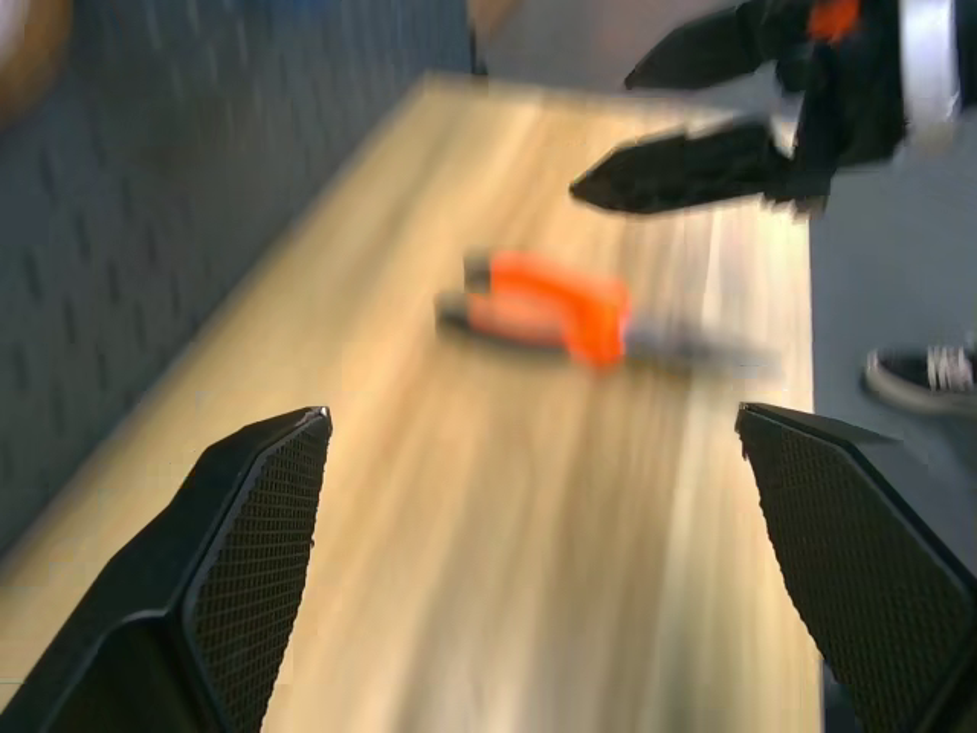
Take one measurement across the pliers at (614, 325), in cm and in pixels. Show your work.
Actual size ≈ 15.3 cm
Edge pixels: (465, 284), (766, 368)
Size in pixels = sqrt((766 - 465)^2 + (368 - 284)^2) = 313 px
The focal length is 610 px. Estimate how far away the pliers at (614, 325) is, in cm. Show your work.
Distance from the camera = focal length * actual size / size in pixels = 610 * 15.3 / 313 = 29.8 cm
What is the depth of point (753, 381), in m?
0.274
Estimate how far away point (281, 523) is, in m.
0.080
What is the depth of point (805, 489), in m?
0.085
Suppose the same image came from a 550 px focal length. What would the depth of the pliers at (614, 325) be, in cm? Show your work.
Distance from the camera = focal length * actual size / size in pixels = 550 * 15.3 / 313 = 26.9 cm
